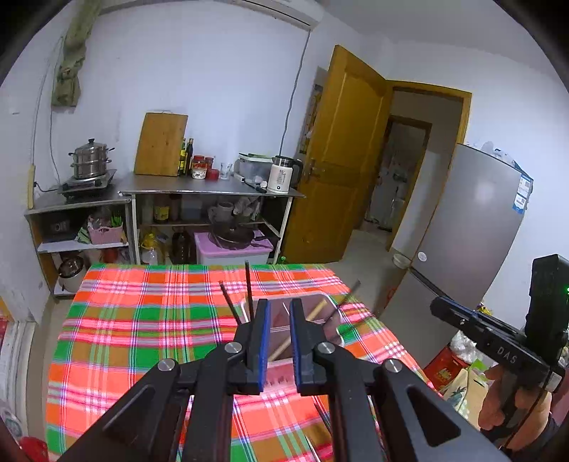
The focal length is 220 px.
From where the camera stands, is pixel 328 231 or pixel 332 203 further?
pixel 328 231

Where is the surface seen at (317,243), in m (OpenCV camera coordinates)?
(0.326, -0.041, 2.006)

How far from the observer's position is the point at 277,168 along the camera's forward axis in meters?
1.324

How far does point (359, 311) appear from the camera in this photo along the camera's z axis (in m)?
0.536

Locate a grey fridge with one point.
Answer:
[480, 231]

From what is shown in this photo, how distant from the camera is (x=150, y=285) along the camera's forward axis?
1.500 ft

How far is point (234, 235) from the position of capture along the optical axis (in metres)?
1.471

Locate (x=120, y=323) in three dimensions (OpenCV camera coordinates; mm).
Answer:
(-318, 147, 325)

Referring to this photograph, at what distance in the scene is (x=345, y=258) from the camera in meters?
2.438

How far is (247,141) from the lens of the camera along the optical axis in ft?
5.051

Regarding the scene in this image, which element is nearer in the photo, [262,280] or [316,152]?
[262,280]

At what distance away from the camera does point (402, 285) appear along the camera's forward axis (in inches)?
45.66

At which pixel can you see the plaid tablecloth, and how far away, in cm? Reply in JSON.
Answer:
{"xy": [142, 320], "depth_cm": 35.3}

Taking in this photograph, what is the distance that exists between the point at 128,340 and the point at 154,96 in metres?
1.508

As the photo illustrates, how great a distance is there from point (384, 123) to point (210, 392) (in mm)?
2249

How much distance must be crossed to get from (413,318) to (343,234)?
1230mm

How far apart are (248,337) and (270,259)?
162.8 cm

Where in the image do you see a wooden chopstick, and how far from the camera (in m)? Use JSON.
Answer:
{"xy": [317, 310], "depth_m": 0.362}

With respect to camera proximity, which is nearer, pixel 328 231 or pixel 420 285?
pixel 420 285

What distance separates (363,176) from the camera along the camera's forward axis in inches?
73.76
